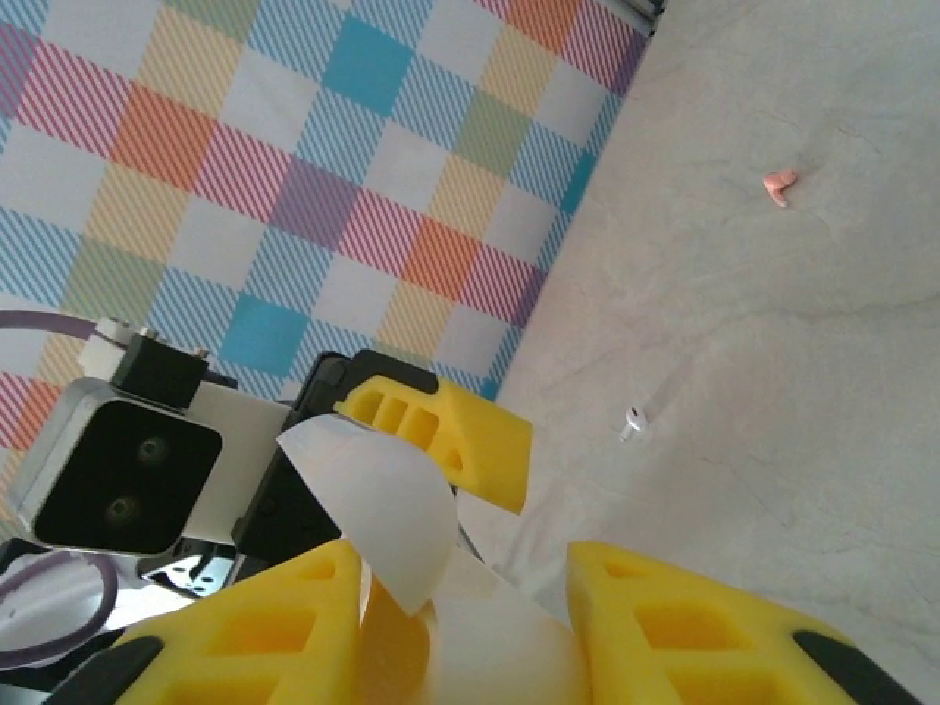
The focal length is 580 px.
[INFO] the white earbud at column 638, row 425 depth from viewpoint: 0.508 metres
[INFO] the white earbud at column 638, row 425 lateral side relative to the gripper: right
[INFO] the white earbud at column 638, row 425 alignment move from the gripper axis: 0.151 metres right; 0.208 metres down
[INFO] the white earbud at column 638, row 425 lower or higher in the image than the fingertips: higher
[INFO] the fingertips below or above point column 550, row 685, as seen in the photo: above
